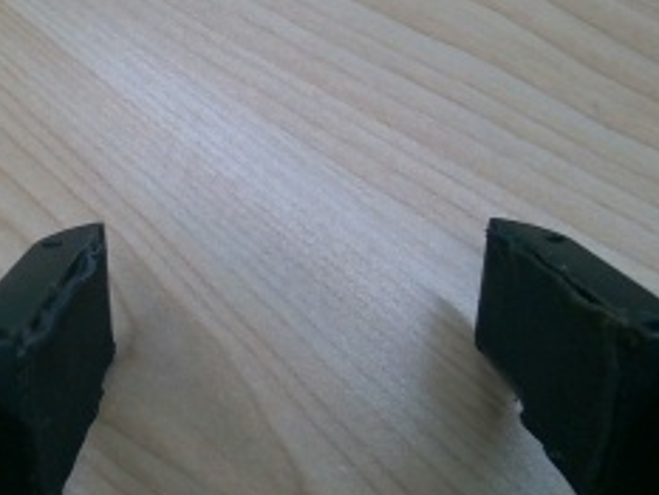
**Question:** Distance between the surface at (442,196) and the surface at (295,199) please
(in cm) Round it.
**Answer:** 3

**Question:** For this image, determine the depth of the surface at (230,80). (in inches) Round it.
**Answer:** 5

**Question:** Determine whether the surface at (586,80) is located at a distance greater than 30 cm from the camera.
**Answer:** No

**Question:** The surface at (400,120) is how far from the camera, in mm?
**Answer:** 133

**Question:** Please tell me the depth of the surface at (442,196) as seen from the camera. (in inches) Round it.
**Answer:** 5

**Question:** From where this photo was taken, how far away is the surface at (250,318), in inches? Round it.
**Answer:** 4

